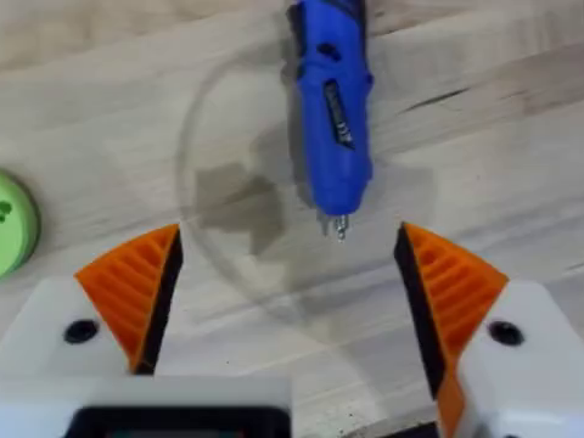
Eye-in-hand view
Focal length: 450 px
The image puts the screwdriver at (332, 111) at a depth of 12 in.
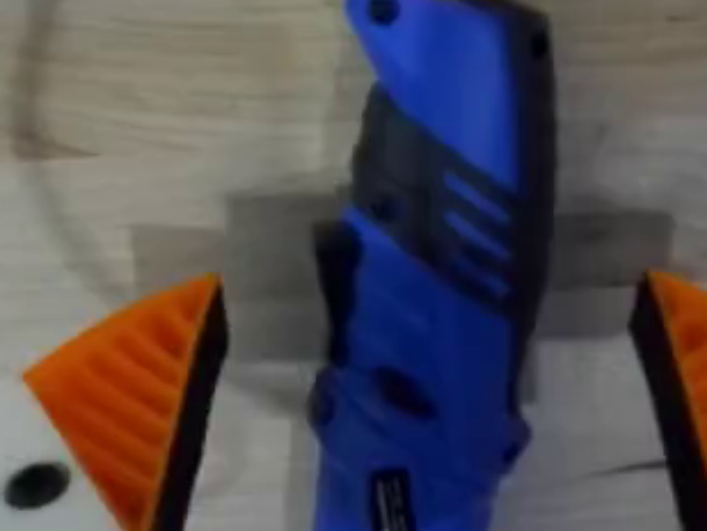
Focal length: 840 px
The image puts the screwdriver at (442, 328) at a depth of 7 in.
